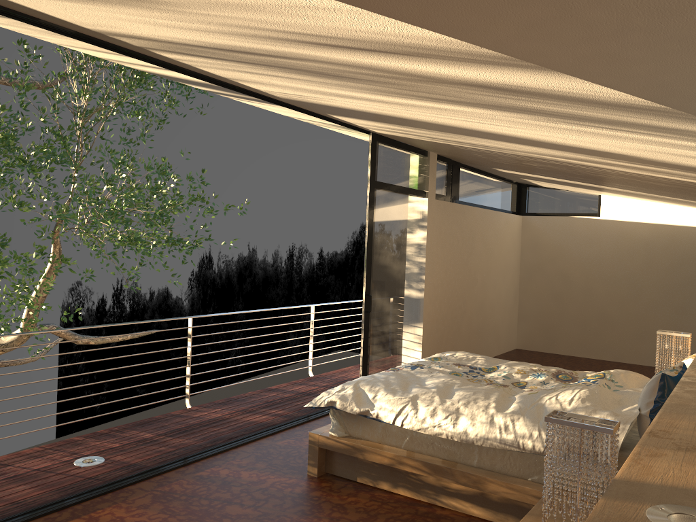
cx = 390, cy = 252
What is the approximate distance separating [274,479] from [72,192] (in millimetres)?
6265

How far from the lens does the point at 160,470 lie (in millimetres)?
3690

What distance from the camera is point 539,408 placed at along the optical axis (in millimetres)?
3211

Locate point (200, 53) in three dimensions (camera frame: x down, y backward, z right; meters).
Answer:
(-1.02, -3.09, -0.97)

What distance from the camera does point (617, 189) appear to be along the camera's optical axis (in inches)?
273

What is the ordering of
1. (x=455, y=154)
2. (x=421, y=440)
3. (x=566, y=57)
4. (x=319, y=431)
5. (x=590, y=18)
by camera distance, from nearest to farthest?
(x=590, y=18) < (x=566, y=57) < (x=421, y=440) < (x=319, y=431) < (x=455, y=154)

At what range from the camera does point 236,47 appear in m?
2.77

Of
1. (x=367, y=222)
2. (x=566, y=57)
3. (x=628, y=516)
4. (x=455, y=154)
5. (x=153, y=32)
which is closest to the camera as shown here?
(x=628, y=516)

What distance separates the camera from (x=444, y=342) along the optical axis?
6.87 metres

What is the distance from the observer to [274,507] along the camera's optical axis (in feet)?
10.7

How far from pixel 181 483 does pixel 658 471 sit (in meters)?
2.99

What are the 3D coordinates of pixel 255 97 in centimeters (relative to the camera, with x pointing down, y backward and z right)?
(-111, -433, -97)

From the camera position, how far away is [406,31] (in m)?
2.02

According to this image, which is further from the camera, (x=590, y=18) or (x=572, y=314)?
(x=572, y=314)

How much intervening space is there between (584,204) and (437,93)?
6061 millimetres

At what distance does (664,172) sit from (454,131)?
1670 millimetres

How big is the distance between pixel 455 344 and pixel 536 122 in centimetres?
418

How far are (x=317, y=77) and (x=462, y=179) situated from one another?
4318 millimetres

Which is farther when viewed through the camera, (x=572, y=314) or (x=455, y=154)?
(x=572, y=314)

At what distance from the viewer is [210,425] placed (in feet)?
15.2

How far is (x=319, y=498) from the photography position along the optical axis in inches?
134

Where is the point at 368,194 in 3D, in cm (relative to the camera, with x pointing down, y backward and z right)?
(-52, -549, -20)

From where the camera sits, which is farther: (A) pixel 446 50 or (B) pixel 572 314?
(B) pixel 572 314
